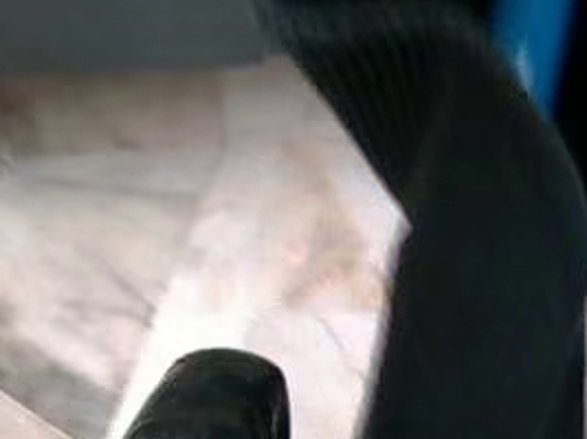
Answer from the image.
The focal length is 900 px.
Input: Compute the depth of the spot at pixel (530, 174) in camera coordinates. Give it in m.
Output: Roughly 0.092 m
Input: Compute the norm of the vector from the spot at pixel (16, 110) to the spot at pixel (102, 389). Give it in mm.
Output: Roughly 458 mm
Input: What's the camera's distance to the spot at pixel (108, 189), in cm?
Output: Roughly 112.8 cm
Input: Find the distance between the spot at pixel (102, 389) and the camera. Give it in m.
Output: Roughly 0.943 m
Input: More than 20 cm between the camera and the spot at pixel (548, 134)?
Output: No
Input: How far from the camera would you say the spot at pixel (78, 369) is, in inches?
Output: Roughly 37.9 in
